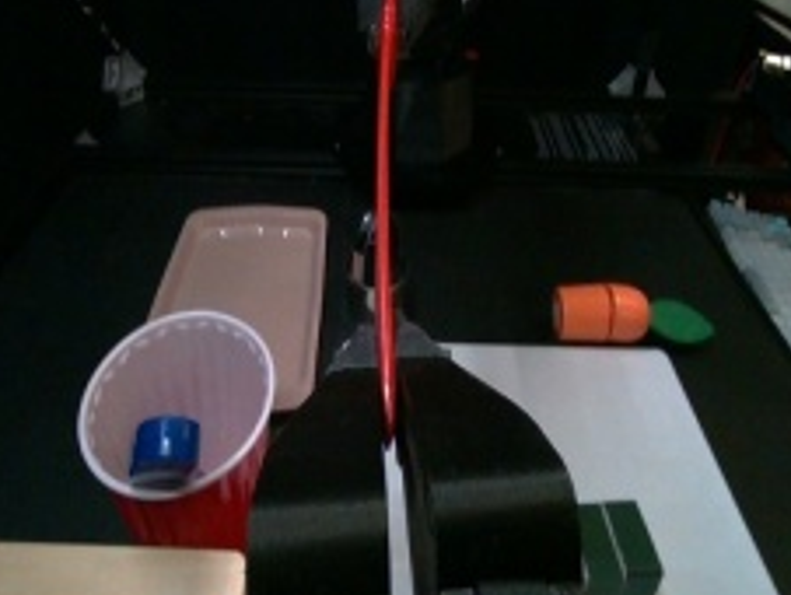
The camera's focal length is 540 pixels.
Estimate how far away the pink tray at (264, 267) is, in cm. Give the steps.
Actual span: about 13.8 cm
Edges: (160, 297), (320, 313)
Span in the image = sqrt((320 - 160)^2 + (313 - 297)^2) = 161 px
Depth = focal length * actual span / span in the image = 540 * 13.8 / 161 = 46.3 cm
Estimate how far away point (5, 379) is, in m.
0.407
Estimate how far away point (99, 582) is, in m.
0.201
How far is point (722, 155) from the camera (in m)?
0.728
